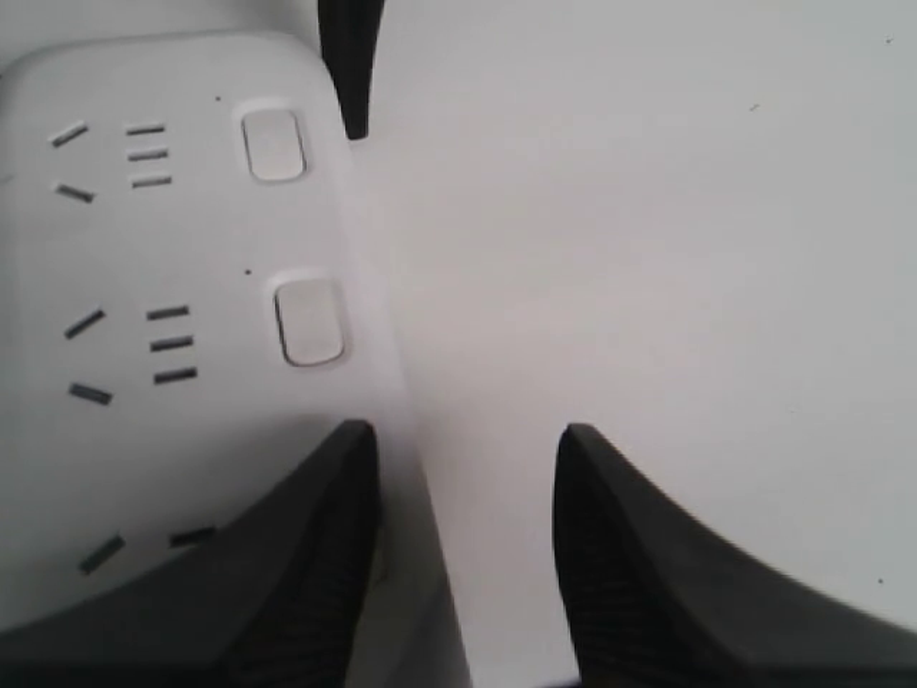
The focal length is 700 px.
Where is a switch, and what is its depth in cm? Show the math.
Location: (272, 129)
Endpoints: (247, 150), (300, 141)
Apparent size = sqrt((300 - 247)^2 + (150 - 141)^2) = 54 px
Physical size: about 1.2 cm
Distance from the camera = focal length * physical size / apparent size = 700 * 1.2 / 54 = 15.6 cm
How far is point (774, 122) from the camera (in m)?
0.214
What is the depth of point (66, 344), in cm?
13.2
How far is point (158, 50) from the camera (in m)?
0.158
